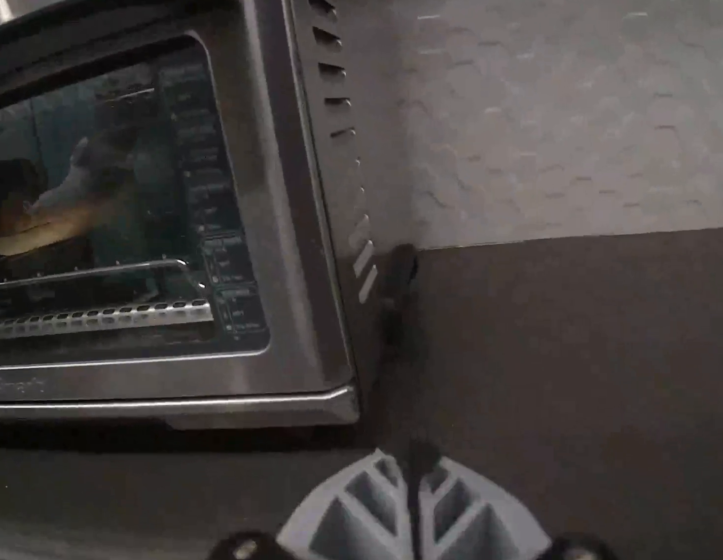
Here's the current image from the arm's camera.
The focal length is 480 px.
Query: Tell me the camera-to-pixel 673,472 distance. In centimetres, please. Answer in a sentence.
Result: From the viewpoint of this photo, pixel 673,472 is 20 cm away.
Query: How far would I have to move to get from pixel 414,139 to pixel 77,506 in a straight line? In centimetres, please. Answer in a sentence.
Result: As the crow flies, pixel 414,139 to pixel 77,506 is 46 cm.
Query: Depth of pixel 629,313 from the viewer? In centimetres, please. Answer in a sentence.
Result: The estimated depth of pixel 629,313 from the camera is 35 cm.
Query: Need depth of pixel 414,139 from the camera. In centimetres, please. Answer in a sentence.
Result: The distance between the lens and pixel 414,139 is 54 cm.
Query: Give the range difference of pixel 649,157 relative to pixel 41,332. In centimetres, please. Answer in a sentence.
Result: Along the optical axis, pixel 649,157 is offset behind pixel 41,332 by 24 cm.
